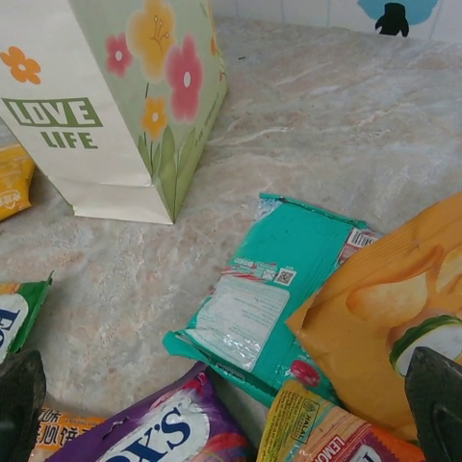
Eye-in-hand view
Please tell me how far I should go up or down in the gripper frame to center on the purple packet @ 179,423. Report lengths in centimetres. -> 11.5 centimetres down
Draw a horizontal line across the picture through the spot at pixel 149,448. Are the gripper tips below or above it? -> above
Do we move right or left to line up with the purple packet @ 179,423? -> left
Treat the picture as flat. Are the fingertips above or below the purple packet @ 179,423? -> above
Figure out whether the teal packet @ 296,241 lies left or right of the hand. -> right
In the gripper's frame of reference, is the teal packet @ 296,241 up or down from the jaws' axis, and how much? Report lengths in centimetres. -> 5.0 centimetres down
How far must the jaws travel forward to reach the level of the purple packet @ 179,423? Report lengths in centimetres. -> 7.1 centimetres
